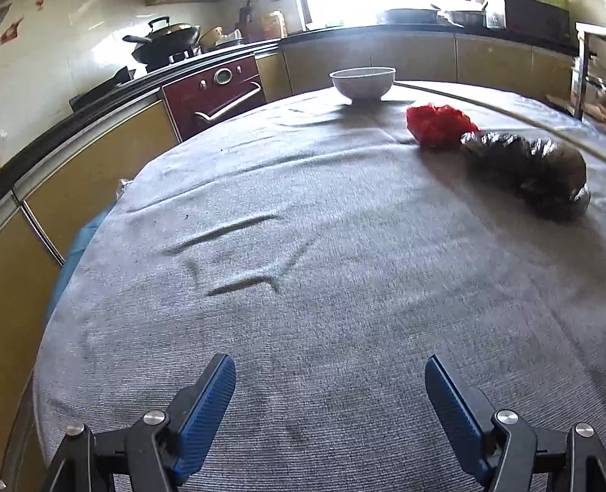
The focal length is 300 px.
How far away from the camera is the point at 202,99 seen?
0.741 meters

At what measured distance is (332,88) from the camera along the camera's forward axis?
621mm

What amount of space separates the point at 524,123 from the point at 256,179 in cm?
40.4

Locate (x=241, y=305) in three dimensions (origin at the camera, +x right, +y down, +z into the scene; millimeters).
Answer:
(-38, 36, 178)

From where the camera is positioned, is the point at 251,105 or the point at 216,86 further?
the point at 251,105

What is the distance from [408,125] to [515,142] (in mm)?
126

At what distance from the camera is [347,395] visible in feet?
0.397

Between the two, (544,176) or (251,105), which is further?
(251,105)

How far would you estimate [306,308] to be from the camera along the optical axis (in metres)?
0.165

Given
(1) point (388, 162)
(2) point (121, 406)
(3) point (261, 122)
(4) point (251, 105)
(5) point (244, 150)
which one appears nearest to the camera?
(2) point (121, 406)

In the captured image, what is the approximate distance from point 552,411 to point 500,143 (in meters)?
0.207

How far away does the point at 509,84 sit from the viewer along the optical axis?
105.0cm

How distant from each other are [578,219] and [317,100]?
510 mm

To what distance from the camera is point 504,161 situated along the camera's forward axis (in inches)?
7.80

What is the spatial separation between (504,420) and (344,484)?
0.071m

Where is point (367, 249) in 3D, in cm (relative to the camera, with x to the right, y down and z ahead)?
(4.2, 0.2, 19.1)

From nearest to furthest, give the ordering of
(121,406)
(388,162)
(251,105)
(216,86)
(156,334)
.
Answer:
(121,406) < (156,334) < (388,162) < (216,86) < (251,105)

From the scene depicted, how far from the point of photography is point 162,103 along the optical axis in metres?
0.600

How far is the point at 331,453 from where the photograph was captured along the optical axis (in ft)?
0.334

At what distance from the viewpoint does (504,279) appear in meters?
0.146

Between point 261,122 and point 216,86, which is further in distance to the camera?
point 216,86

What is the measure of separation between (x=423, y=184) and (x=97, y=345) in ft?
0.974

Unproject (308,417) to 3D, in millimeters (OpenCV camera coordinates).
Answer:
(1, 76, 117)
